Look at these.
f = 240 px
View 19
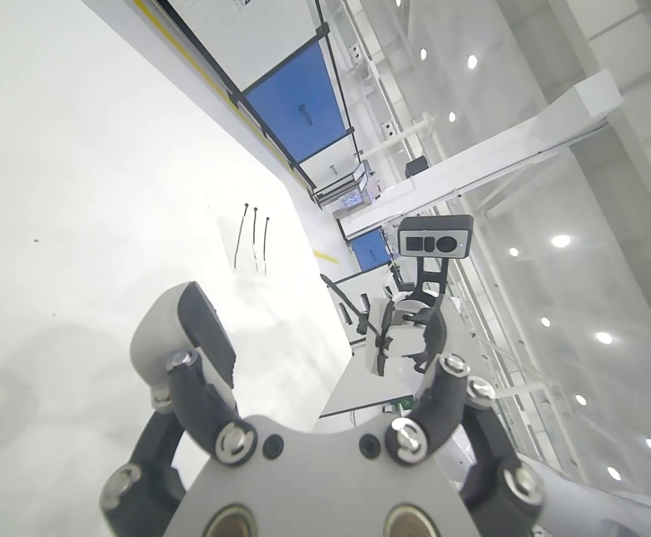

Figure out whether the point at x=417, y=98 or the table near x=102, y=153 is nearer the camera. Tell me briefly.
The table near x=102, y=153 is closest.
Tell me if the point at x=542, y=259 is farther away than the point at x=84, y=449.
Yes.
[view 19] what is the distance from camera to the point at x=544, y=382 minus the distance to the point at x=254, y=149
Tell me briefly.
The gap is 5 ft.
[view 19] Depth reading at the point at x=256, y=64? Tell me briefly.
I'd say 6 ft.
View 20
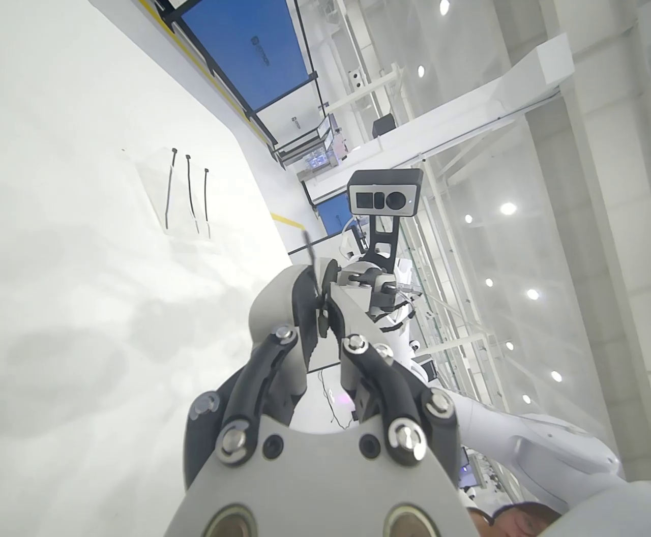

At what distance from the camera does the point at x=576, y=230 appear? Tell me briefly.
The camera is 8 ft from the point at x=576, y=230.
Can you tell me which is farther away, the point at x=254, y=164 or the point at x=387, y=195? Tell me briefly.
The point at x=254, y=164 is farther.
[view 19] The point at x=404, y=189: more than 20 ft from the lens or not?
No.
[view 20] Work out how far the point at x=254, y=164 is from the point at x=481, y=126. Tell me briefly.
It's about 9 ft.
